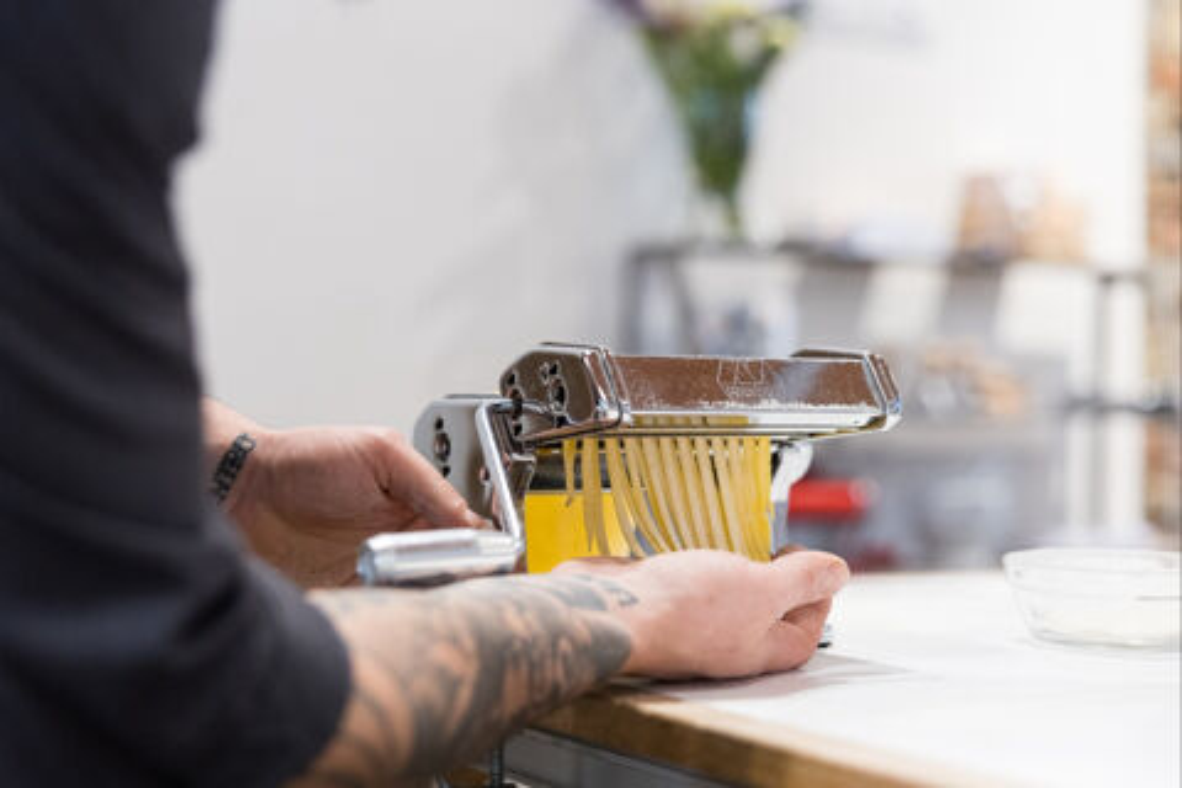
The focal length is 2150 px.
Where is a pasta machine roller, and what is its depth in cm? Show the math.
Position in the image: (614, 407)
Opposite edges: (368, 540), (885, 363)
Apparent span = sqrt((885 - 368)**2 + (540 - 363)**2) = 546 px
Actual span ~ 29.0 cm
Depth = focal length * actual span / apparent span = 2150 * 29.0 / 546 = 114.2 cm
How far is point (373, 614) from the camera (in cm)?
91.4
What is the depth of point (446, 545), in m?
0.999
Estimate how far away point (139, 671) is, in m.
0.803
